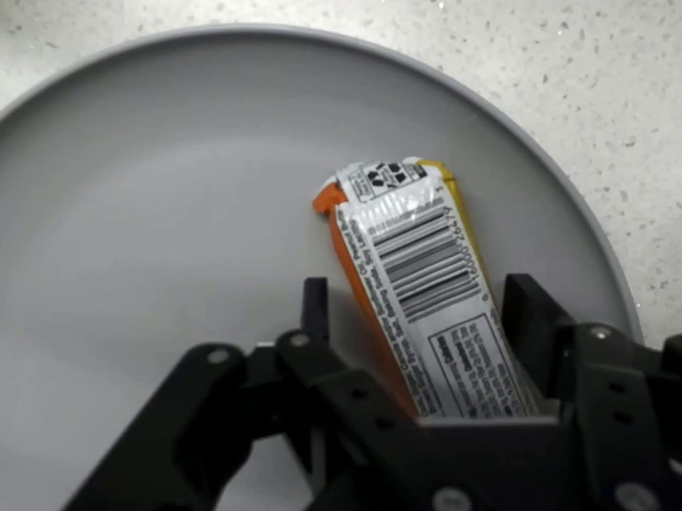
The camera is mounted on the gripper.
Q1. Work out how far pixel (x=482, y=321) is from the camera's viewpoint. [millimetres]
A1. 160

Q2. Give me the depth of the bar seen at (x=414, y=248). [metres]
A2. 0.158

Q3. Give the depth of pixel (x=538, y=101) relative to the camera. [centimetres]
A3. 17.8

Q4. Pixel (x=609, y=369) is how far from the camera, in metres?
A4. 0.102

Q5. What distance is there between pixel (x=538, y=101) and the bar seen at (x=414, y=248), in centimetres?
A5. 7.0

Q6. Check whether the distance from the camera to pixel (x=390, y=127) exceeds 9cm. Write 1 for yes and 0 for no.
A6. 1

